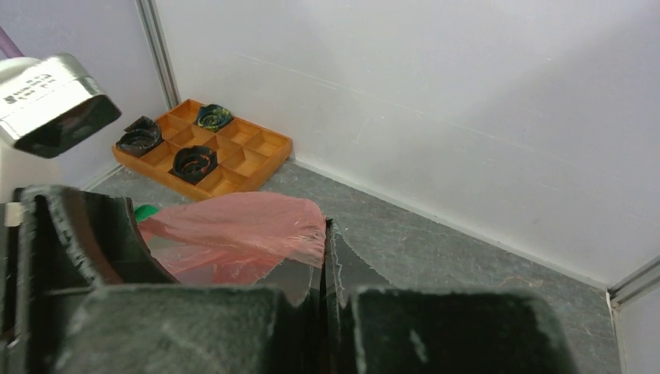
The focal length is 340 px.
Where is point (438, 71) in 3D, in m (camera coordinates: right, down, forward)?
(0.198, -0.209, 0.601)

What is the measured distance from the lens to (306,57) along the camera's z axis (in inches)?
27.83

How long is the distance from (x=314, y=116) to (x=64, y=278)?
70.5 centimetres

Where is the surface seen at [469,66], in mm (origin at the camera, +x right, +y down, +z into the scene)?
(242, -208, 572)

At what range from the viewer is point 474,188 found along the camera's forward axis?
0.715 metres

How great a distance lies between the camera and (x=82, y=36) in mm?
704

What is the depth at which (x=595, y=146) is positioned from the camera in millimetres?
558

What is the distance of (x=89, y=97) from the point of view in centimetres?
15.0

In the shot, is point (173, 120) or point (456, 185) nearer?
point (456, 185)

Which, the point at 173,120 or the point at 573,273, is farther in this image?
the point at 173,120

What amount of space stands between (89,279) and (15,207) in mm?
44

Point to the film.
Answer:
(234, 229)

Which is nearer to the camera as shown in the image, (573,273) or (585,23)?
(585,23)

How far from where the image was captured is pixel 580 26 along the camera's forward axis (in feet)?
1.552

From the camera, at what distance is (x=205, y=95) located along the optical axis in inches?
36.34

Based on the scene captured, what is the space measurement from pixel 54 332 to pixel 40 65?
113 millimetres

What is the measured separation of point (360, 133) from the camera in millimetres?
763

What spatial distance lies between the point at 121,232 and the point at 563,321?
75.2 centimetres
